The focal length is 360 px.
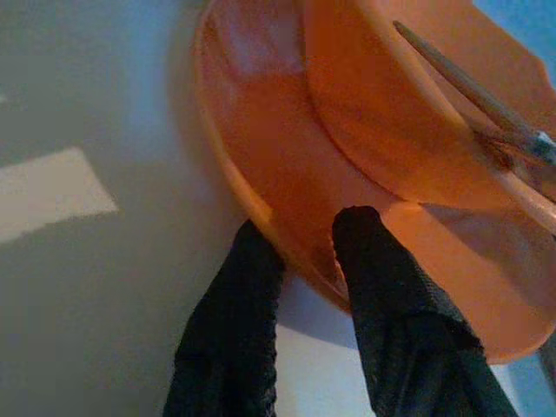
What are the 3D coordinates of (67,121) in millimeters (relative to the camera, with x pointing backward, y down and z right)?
(-94, -24, -58)

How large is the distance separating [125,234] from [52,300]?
2.1 centimetres

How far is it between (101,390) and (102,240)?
0.110 feet

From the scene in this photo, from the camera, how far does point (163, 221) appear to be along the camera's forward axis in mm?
93

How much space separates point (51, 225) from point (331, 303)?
0.234 feet

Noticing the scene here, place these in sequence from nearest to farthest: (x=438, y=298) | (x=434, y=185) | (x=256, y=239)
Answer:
1. (x=438, y=298)
2. (x=256, y=239)
3. (x=434, y=185)

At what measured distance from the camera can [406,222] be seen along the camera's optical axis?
5.63 inches

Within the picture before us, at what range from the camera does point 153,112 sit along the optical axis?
0.11 metres

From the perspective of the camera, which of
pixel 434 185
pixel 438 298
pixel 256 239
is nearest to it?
pixel 438 298

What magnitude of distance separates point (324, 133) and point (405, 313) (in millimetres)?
93

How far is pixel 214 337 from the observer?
0.06m

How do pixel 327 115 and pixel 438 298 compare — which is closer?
pixel 438 298

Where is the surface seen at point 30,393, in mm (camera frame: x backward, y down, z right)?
(-68, 36, -49)

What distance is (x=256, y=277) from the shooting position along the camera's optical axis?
0.237 feet

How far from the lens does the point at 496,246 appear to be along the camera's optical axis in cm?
15.7

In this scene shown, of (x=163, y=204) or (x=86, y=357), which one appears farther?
(x=163, y=204)

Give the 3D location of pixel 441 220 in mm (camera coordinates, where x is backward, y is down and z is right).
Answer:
(-152, 5, 69)

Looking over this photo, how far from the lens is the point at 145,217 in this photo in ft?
0.30

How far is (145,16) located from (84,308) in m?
0.10

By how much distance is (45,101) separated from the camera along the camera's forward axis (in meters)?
0.09

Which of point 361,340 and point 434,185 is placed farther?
point 434,185

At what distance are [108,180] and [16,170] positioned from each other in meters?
0.02

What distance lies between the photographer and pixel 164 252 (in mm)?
90
